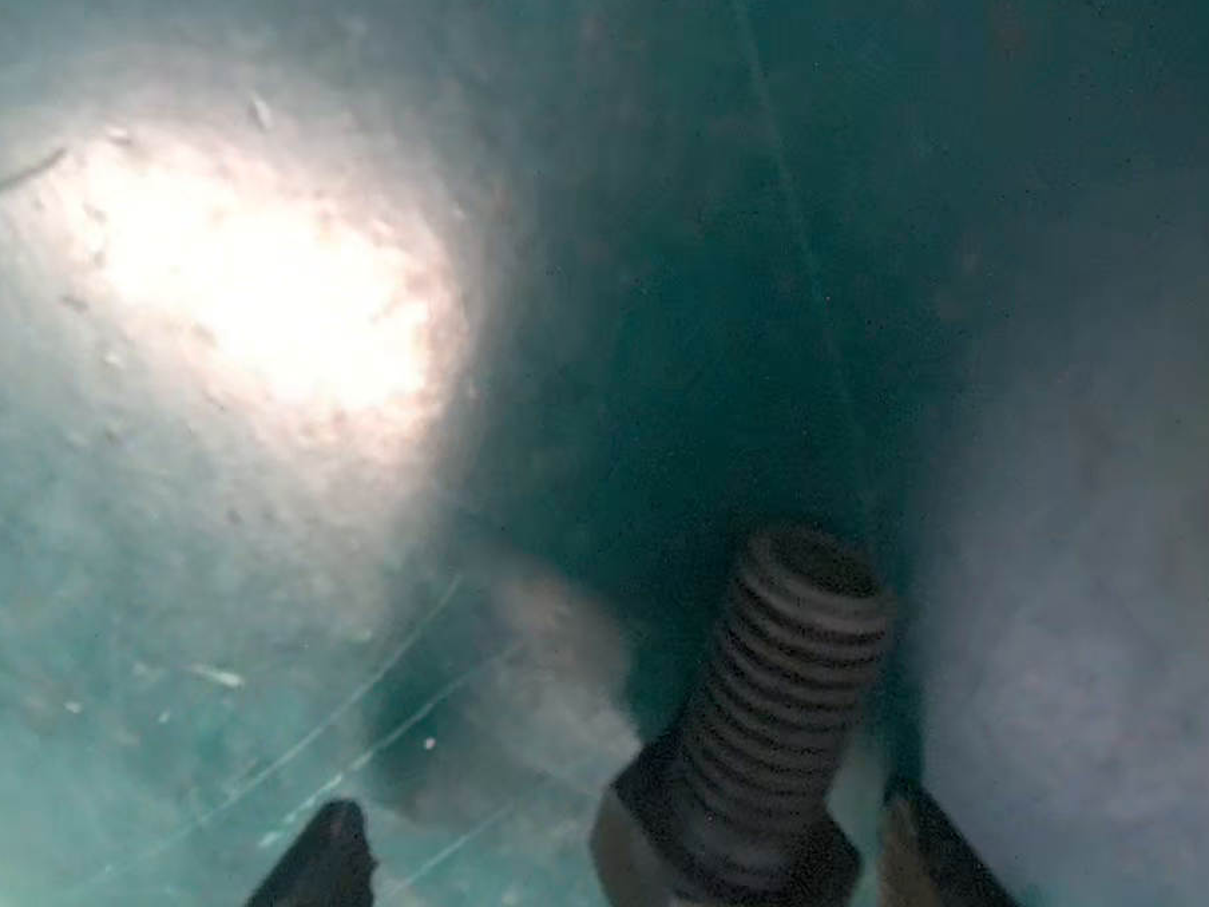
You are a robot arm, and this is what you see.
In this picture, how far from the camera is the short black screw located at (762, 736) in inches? Relative to the camera, the short black screw located at (762, 736) sits at a depth of 2.9 inches.
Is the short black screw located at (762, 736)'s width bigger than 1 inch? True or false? False.
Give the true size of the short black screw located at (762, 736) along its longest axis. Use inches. The actual length of the short black screw located at (762, 736) is close to 1.1 inches.
